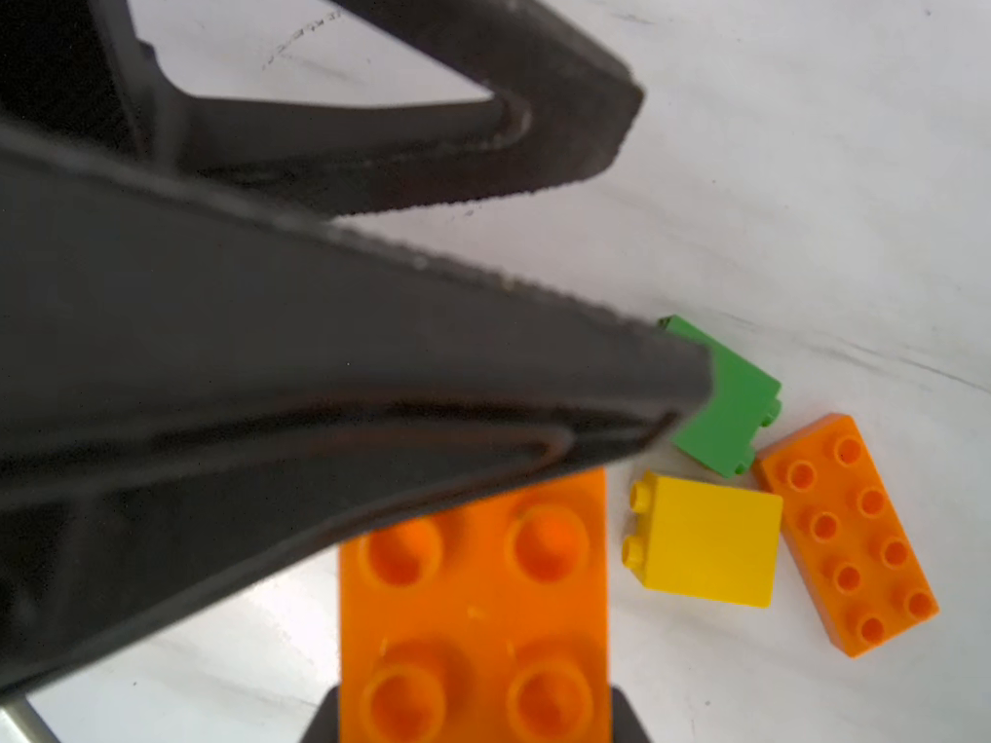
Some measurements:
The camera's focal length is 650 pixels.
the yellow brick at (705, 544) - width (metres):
0.043
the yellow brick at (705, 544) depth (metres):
0.194
